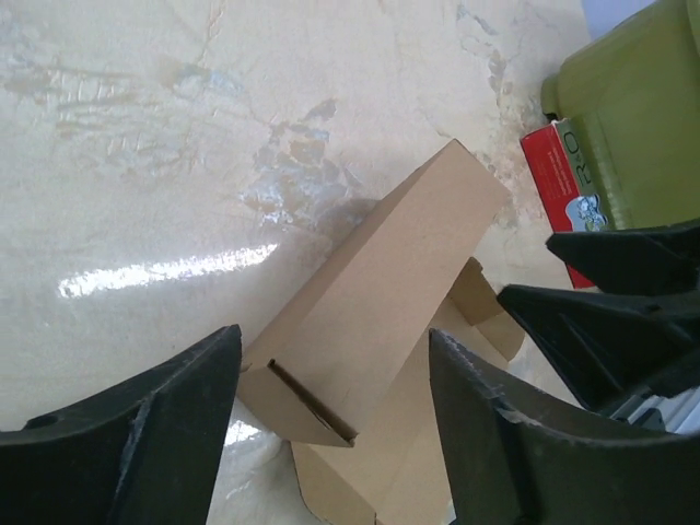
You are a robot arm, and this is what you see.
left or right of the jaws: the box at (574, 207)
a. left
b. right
b
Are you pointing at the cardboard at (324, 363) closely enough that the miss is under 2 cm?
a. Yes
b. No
b
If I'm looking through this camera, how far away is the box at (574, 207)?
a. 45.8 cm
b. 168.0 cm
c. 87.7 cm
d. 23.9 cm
a
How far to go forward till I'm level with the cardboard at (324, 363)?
0.8 cm
